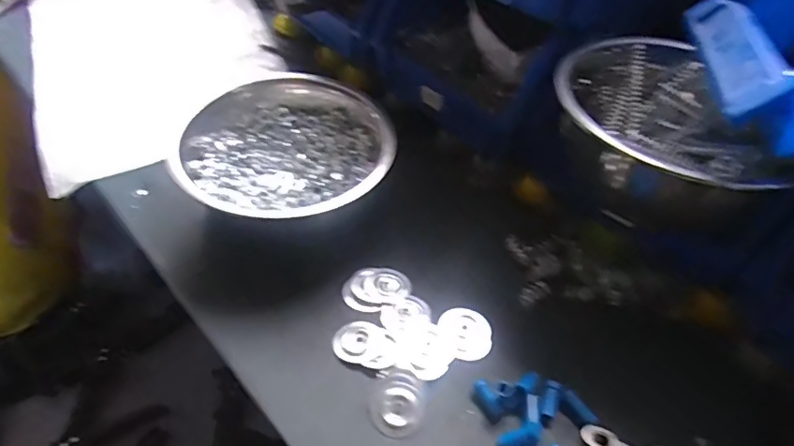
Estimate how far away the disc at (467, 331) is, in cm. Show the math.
Endpoints: (439, 331), (492, 332)
Real size: about 4.1 cm
Size in the image = sqrt((492 - 439)^2 + (332 - 331)^2) = 53 px
Focal length: about 520 px
Distance from the camera = focal length * real size / size in the image = 520 * 4.1 / 53 = 40.2 cm
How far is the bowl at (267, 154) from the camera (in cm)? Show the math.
Endpoints: (168, 157), (395, 157)
Real size: about 20.6 cm
Size in the image = 395 - 168 = 227 px
Distance from the camera = focal length * real size / size in the image = 520 * 20.6 / 227 = 47.2 cm
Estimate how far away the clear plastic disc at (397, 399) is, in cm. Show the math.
Endpoints: (397, 369), (397, 438)
Real size: about 4.8 cm
Size in the image = 438 - 369 = 69 px
Distance from the camera = focal length * real size / size in the image = 520 * 4.8 / 69 = 36.2 cm
